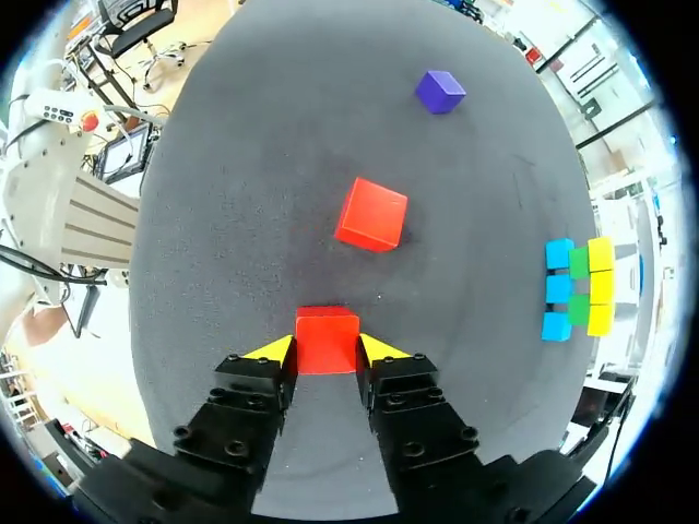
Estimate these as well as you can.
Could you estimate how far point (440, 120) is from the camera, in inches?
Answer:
6.5 in
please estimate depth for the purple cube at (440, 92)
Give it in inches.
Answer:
5.5 in
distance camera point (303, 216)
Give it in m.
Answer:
0.137 m
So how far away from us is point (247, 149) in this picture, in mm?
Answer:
137 mm
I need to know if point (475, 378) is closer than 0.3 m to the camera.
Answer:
yes
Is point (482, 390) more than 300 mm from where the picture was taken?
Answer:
no
